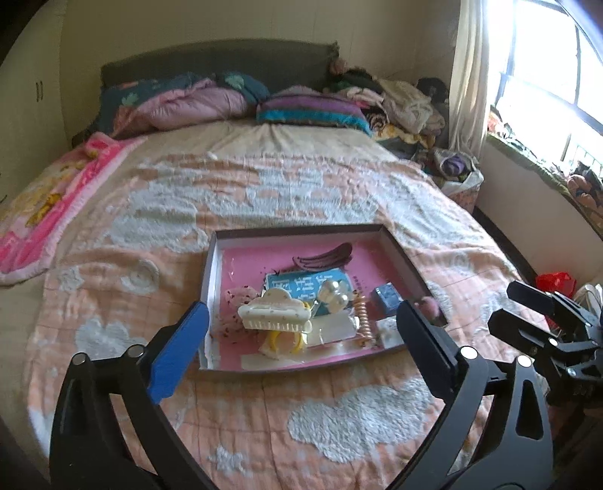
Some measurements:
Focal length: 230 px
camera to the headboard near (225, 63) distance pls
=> Roughly 1.423 metres
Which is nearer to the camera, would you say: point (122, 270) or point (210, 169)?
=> Point (122, 270)
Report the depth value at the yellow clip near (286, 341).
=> Roughly 0.231 metres
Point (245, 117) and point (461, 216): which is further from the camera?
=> Point (245, 117)
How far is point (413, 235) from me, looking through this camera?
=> Roughly 0.449 metres
